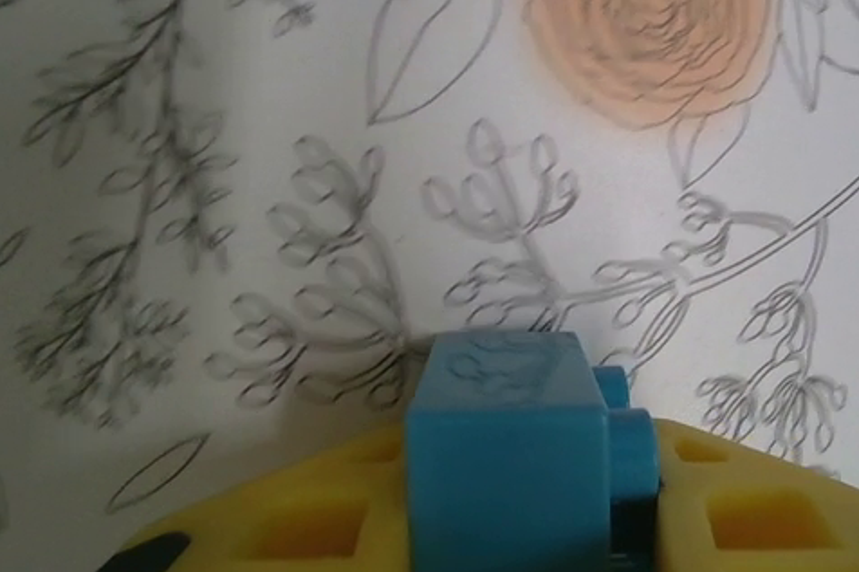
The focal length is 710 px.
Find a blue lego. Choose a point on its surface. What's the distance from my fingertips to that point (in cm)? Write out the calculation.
Where the fingertips would meet: at (535, 453), depth ~ 9.4 cm
Blue lego: at (500, 432), depth ~ 6.6 cm
Forward = object depth - fingertip depth = 6.6 - 9.4 = -2.8 cm
Right of the fingertips ~ -0.4 cm
Down from the fingertips ~ -1.2 cm
Total distance = sqrt(forward**2 + right**2 + down**2) = sqrt((-2.8)**2 + (-0.4)**2 + (-1.2)**2) = 3.1 cm
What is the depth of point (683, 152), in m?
0.10
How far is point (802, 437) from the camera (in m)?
0.11
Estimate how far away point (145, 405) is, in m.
0.09
